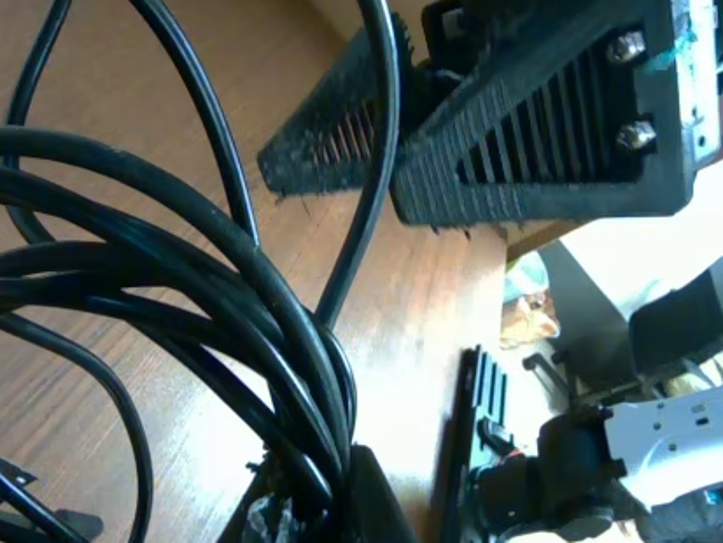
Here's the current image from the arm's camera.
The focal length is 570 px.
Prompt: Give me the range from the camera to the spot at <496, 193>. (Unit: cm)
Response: 13.9

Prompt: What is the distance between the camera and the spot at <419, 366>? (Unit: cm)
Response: 60.3

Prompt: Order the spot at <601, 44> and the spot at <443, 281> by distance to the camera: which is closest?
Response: spot at <601, 44>

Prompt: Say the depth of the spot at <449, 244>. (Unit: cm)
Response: 78.9

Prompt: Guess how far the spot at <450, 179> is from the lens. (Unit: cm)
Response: 13.6

